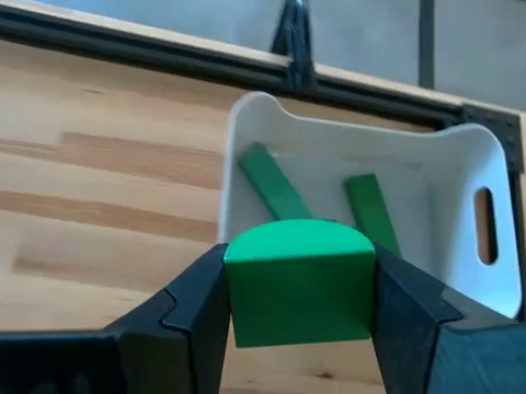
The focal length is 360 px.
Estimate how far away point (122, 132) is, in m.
0.297
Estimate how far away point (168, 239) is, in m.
0.281
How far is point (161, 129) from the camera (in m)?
0.303
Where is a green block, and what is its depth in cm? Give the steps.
Pixel: (300, 262)
Edge pixels: (229, 285), (373, 277)
Size in pixels = sqrt((373 - 229)^2 + (285 - 277)^2) = 144 px
Real size: about 3.6 cm
Distance from the camera = focal length * real size / size in pixels = 360 * 3.6 / 144 = 9.0 cm
